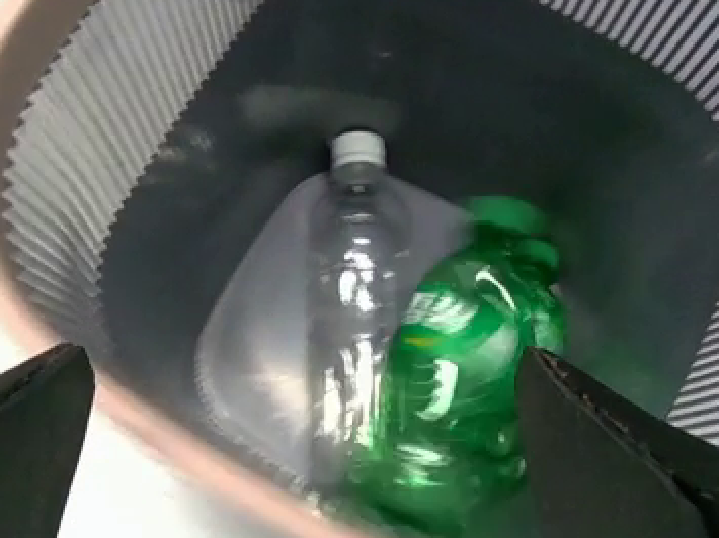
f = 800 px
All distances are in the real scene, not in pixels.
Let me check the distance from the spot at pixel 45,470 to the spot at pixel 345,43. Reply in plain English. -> The actual distance between the spot at pixel 45,470 and the spot at pixel 345,43 is close to 0.288 meters.
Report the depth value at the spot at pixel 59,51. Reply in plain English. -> Judging by eye, the spot at pixel 59,51 is 0.225 meters from the camera.
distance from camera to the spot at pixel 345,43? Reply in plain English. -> The distance between the lens and the spot at pixel 345,43 is 0.376 meters.
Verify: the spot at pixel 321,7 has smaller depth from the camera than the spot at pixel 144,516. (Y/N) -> Y
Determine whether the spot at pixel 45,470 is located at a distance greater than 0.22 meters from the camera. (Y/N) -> N
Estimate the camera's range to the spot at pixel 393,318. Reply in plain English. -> The spot at pixel 393,318 appears at a camera distance of 0.474 meters.
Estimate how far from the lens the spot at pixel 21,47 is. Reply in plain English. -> The distance from the camera to the spot at pixel 21,47 is 0.208 meters.
